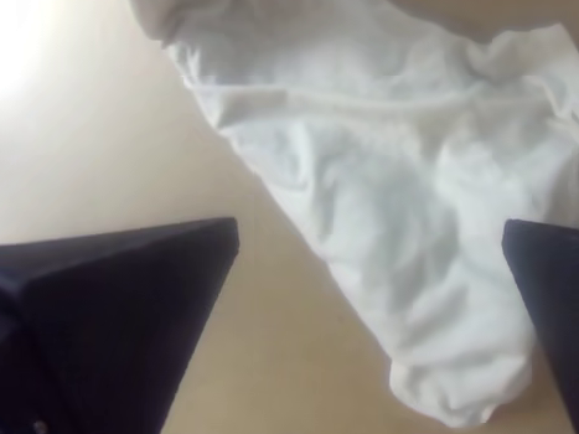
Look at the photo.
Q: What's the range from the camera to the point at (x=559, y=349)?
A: 3.0 inches
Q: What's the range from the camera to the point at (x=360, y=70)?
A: 10.0 inches
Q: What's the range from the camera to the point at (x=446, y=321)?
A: 8.2 inches
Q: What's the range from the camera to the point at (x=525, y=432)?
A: 9.4 inches
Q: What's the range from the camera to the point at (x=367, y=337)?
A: 10.4 inches
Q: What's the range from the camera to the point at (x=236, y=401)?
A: 11.3 inches
